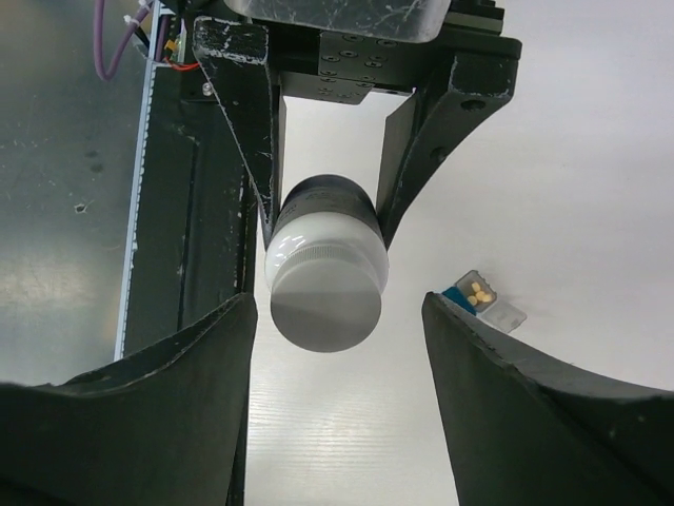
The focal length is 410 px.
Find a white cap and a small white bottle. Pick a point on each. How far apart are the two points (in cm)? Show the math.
White cap: pixel (326, 297), depth ≈ 14.2 cm
Small white bottle: pixel (326, 264), depth ≈ 13.8 cm
Difference across the image ≈ 1.2 cm
Depth difference = 14.2 - 13.8 = 0.4 cm
Straight-line distance = sqrt(difference across the image^2 + depth difference^2) = sqrt(1.2^2 + 0.4^2) = 1.3 cm
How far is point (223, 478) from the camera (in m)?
0.11
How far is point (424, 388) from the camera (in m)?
0.42
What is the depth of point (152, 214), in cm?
46.3
